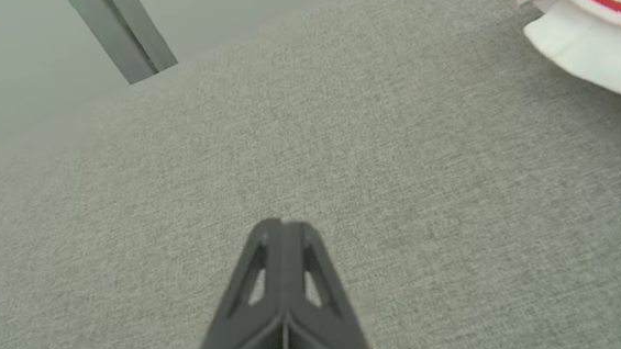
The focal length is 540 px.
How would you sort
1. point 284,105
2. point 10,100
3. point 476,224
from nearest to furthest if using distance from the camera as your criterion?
point 476,224 < point 284,105 < point 10,100

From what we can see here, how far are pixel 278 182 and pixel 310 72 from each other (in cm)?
8.9

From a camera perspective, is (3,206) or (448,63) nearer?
(448,63)

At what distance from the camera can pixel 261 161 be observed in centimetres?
26.5

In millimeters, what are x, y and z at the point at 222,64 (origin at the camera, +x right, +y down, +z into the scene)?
(-62, -78, 383)

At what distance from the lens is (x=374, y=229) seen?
0.211 meters

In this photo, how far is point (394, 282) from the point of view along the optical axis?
7.53 inches

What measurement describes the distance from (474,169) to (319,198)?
6.3cm

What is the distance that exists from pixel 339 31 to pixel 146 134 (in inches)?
5.35

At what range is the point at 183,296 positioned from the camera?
0.220m

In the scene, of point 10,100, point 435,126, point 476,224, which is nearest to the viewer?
point 476,224

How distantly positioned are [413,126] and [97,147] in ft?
0.698

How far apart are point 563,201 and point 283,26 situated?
25.8cm

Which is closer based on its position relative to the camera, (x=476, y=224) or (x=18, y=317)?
(x=476, y=224)

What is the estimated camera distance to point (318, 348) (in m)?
0.074

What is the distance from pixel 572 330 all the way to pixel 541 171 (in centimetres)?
6.3

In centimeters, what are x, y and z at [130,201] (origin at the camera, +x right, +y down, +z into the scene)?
(-9.6, 1.5, 28.4)

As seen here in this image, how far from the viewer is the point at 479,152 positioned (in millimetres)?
221

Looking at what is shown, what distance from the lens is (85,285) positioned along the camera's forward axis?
0.809 ft

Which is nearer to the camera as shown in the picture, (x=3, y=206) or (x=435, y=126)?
(x=435, y=126)

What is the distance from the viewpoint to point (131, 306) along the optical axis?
0.226 m

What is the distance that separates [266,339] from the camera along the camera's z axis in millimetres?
76

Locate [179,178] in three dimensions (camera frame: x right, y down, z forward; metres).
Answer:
(-0.069, 0.002, 0.281)
